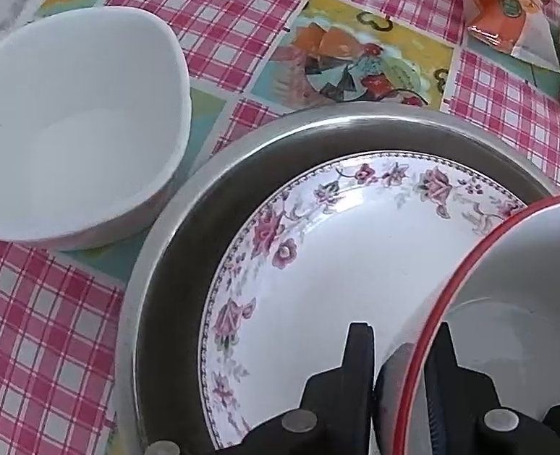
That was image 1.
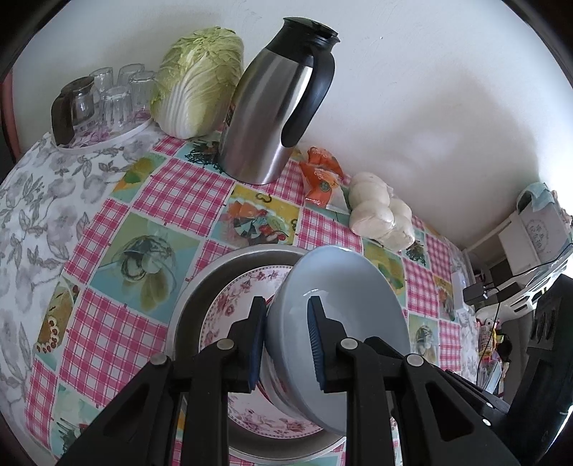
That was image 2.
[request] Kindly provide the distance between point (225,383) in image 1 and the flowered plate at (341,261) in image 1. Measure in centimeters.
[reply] It comes to 7.6 cm.
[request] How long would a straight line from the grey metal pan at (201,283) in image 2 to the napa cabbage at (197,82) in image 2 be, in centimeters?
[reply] Approximately 27.8 cm.
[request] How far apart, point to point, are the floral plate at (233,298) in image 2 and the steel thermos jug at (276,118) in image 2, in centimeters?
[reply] Roughly 23.7 cm in a straight line.
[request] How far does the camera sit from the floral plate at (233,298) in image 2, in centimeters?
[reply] Roughly 20.7 cm.
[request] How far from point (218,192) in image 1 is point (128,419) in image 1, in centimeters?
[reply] Approximately 8.6 cm.
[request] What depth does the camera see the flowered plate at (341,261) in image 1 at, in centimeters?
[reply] The camera is 19.5 cm from the flowered plate at (341,261) in image 1.
